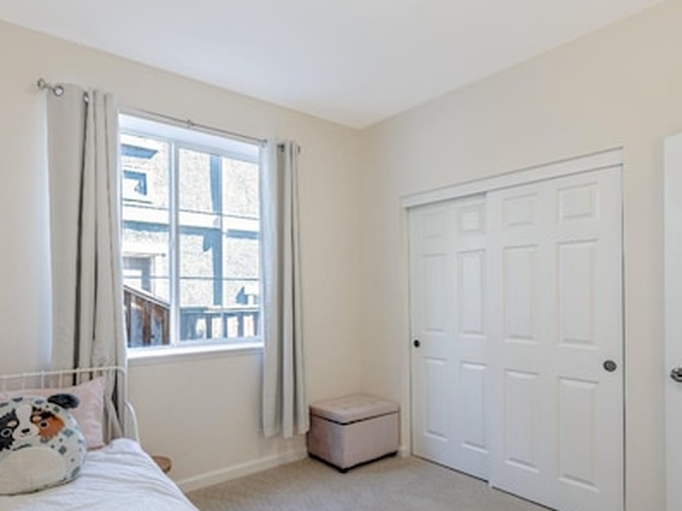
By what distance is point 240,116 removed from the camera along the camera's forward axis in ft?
10.5

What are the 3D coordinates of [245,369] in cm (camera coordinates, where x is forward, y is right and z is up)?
(308, -70, -83)

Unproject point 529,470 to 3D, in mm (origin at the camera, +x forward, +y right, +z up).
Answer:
(2793, 1157, -1356)

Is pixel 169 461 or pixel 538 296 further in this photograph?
pixel 538 296

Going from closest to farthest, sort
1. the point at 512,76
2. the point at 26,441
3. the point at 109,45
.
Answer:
the point at 26,441 < the point at 109,45 < the point at 512,76

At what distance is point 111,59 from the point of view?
2.61 metres

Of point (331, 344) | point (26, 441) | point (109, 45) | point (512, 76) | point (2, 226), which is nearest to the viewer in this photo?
point (26, 441)

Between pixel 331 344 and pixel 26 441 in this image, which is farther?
pixel 331 344

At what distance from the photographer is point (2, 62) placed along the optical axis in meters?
2.24

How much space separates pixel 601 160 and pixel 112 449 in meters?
2.95

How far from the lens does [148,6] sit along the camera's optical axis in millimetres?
2230

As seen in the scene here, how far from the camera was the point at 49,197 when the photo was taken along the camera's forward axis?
2269 millimetres

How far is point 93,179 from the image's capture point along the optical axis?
7.71ft

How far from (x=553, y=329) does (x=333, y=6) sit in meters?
2.17

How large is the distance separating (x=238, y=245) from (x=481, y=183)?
176cm

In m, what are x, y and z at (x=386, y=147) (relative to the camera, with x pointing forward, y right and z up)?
(3.78, 0.34, 0.86)

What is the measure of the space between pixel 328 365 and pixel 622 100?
2.54m

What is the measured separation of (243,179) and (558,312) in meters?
2.32

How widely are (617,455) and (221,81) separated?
10.6 feet

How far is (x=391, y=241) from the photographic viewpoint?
145 inches

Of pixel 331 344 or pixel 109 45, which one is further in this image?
pixel 331 344

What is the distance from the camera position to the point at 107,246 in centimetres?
236

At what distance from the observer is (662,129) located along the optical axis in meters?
2.43
